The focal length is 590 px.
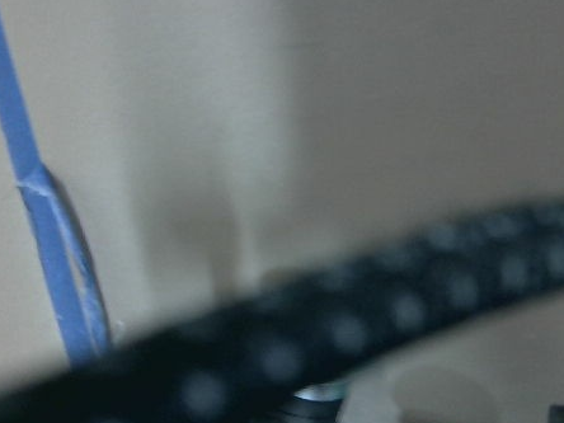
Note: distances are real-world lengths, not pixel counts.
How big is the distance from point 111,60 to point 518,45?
129mm

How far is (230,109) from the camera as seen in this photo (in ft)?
0.630

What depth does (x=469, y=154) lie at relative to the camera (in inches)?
7.41

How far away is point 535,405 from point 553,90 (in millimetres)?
109

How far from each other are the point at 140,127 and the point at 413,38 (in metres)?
0.092

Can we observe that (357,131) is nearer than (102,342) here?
Yes

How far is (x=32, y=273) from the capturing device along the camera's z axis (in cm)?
20.8

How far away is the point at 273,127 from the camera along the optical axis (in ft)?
0.629

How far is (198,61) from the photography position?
0.190m

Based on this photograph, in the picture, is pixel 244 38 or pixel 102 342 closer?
pixel 244 38

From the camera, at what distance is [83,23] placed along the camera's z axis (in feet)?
0.625

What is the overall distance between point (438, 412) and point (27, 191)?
16.1 centimetres

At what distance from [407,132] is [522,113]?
3.7 centimetres

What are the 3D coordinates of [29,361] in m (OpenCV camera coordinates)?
(-0.089, 0.053, 0.214)

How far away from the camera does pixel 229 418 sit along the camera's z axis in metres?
0.165

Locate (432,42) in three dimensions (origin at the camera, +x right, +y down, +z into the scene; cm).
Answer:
(4.7, -5.3, 18.3)

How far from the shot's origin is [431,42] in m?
0.183

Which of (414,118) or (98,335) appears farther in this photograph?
(98,335)

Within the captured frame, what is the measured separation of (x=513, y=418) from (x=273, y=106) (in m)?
0.137

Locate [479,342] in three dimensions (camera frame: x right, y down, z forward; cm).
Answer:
(6.8, 4.5, 20.0)

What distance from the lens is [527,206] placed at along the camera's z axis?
19.0 cm
